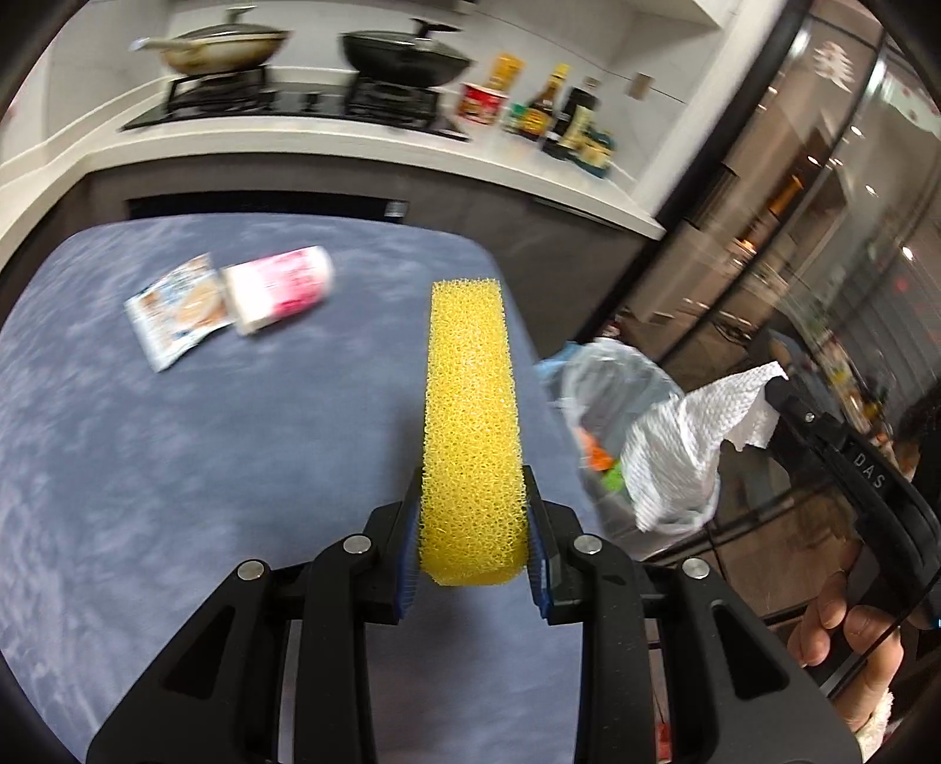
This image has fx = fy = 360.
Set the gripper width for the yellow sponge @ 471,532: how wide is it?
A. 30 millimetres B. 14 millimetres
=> A
